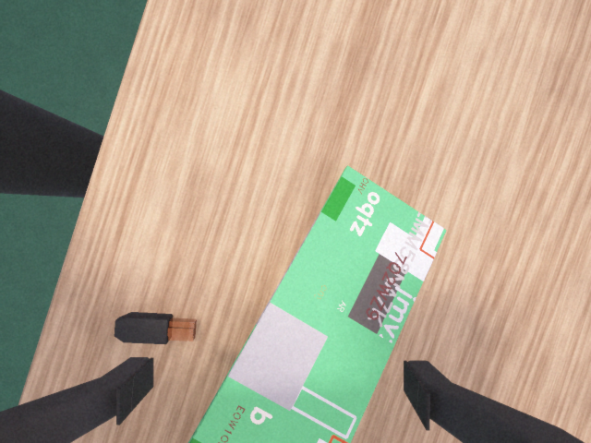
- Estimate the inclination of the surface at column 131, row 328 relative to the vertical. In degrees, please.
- ~90°
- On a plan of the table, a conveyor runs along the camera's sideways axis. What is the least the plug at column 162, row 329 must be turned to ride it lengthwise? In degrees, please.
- ~5°
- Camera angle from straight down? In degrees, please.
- ~6°
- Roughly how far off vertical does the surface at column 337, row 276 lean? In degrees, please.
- ~76°
